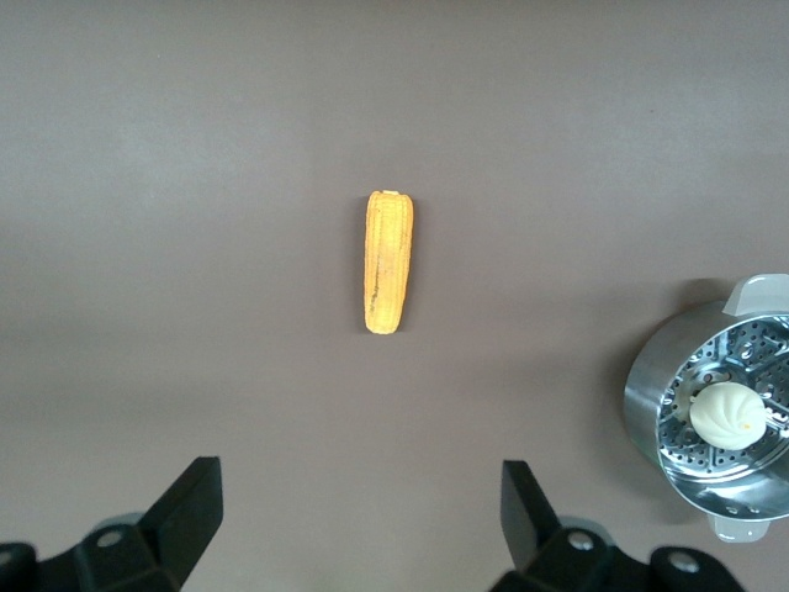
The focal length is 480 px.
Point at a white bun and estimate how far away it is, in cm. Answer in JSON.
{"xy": [727, 413], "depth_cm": 53.8}
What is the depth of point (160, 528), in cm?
11.2
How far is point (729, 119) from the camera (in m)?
0.521
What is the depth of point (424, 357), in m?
0.569
